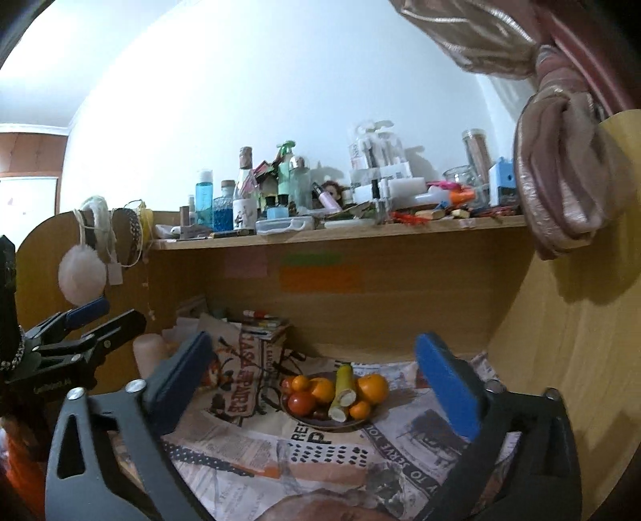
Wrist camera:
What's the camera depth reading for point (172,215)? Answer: It's roughly 0.57 metres from the lens.
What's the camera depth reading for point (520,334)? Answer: It's roughly 0.30 metres from the lens.
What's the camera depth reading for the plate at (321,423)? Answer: It's roughly 0.37 metres from the lens.
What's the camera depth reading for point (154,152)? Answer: It's roughly 0.73 metres from the lens.
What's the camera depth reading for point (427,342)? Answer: It's roughly 0.10 metres from the lens.
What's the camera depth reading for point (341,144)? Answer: It's roughly 0.53 metres from the lens.
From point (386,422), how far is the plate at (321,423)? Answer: Best guess: 0.12 metres.
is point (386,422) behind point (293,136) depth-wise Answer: No.
